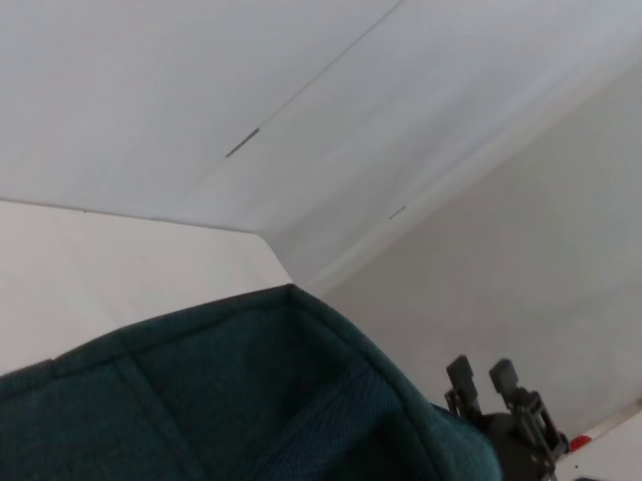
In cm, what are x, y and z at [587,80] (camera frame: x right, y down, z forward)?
(58.4, -34.9, 132.1)

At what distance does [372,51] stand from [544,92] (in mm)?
699

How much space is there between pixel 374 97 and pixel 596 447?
1350 millimetres

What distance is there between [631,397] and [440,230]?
0.647 meters

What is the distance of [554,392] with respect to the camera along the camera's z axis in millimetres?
1636

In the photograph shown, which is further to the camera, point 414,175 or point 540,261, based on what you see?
point 540,261

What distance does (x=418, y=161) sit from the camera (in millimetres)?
1062

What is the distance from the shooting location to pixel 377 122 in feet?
2.521

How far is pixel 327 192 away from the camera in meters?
0.902

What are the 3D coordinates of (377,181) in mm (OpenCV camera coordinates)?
(105, -102, 1011)

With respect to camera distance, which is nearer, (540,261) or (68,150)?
(68,150)

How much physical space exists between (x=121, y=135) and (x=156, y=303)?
15.5 centimetres

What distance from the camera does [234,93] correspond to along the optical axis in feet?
1.667

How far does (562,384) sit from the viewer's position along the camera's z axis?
1.630 m

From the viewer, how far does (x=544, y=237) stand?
63.08 inches

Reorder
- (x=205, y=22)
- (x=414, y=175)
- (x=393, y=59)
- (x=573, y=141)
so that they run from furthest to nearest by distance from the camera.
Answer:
(x=573, y=141) > (x=414, y=175) > (x=393, y=59) > (x=205, y=22)

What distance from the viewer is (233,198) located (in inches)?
27.75

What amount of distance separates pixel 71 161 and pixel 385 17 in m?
0.297

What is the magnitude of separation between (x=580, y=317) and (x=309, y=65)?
4.317ft

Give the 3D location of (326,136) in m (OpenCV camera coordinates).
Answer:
(0.014, -0.124, 0.708)

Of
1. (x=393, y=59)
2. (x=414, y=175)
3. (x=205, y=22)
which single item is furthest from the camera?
(x=414, y=175)

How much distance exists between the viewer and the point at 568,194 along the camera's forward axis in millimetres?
1579

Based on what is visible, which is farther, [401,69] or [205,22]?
[401,69]
